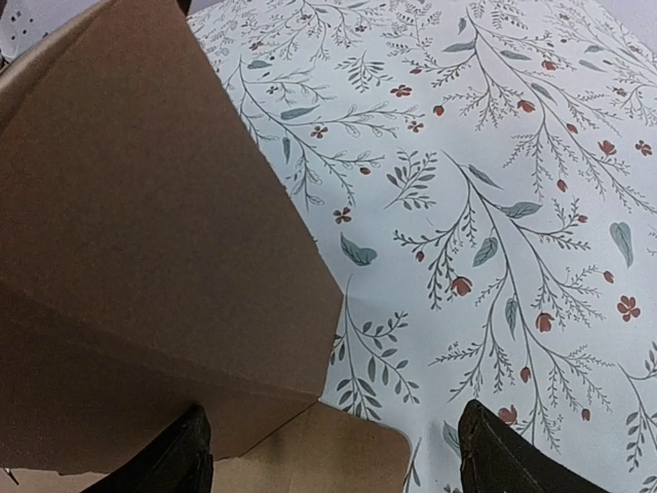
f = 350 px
Rotate the picture 90 degrees clockwise: which edge, bottom or top, is the box near (167, 285) now closer to?
Answer: Top.
Of the left or right border of the picture, which does the box near (167, 285) sit nearer to?
Answer: Left.
